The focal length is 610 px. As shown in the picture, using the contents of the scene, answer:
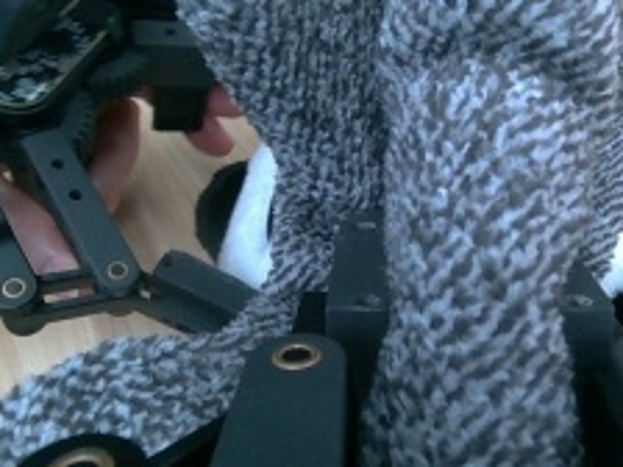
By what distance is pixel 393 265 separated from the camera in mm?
78

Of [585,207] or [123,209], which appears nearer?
[585,207]

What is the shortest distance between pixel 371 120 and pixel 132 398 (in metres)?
0.06

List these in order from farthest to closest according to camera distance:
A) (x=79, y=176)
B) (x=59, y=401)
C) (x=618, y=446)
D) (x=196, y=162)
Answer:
(x=196, y=162) > (x=79, y=176) > (x=59, y=401) > (x=618, y=446)

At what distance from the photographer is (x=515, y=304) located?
68 millimetres

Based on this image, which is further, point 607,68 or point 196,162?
point 196,162

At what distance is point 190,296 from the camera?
0.17 meters

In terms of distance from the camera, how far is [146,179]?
29.3 centimetres

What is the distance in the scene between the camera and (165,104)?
0.22 meters

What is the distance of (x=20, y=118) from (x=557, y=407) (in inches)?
5.95

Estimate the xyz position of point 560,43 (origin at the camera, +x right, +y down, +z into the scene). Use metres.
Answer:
(0.030, -0.023, 0.070)

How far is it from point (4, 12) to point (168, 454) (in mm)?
114

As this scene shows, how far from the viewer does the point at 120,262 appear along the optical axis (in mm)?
162

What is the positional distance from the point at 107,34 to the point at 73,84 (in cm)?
1.7

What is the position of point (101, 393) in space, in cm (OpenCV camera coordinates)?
(-3.0, 2.3, 9.2)

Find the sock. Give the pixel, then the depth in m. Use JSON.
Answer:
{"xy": [474, 309], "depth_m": 0.069}

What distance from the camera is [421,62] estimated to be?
77 mm

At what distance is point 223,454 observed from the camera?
2.35 inches
